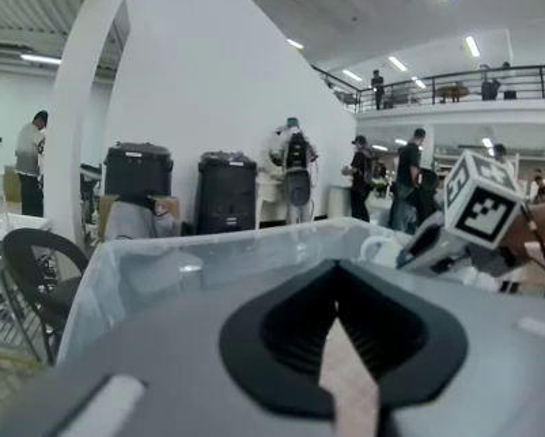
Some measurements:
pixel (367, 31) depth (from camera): 445.9cm
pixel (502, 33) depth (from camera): 183.7cm
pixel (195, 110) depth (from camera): 229.4cm
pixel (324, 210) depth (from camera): 384.1cm
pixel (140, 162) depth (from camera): 160.7cm
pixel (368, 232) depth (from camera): 55.1cm
